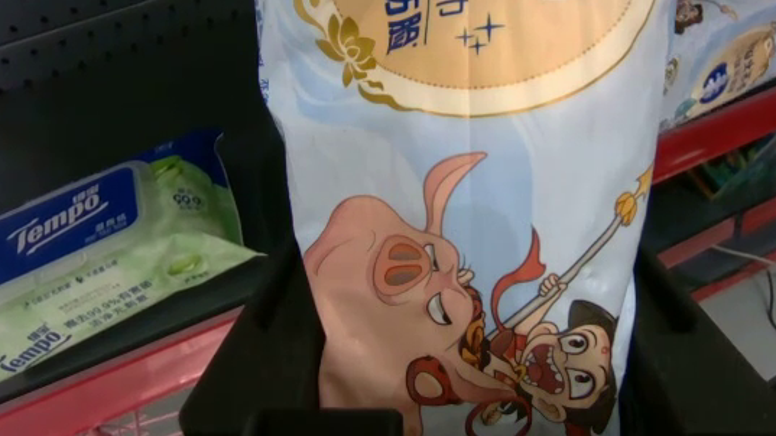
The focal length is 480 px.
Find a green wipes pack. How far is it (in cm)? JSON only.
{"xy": [122, 240], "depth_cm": 26.4}
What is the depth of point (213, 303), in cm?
30.6
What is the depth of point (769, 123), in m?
0.395
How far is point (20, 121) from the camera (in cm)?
40.7
